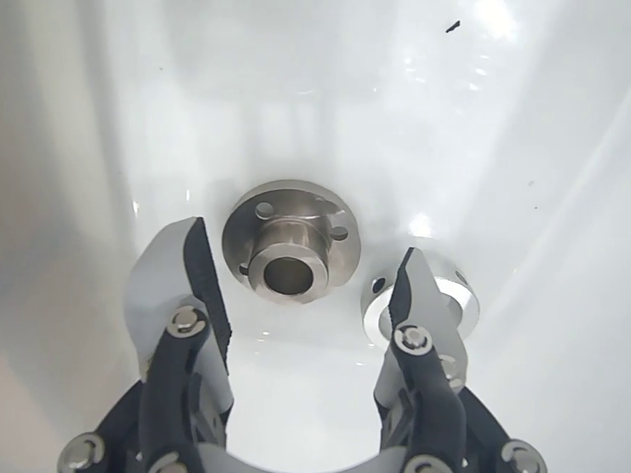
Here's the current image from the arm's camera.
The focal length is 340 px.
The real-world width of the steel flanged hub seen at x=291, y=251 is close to 2 inches.
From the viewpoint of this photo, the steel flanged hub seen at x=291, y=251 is 5 inches away.
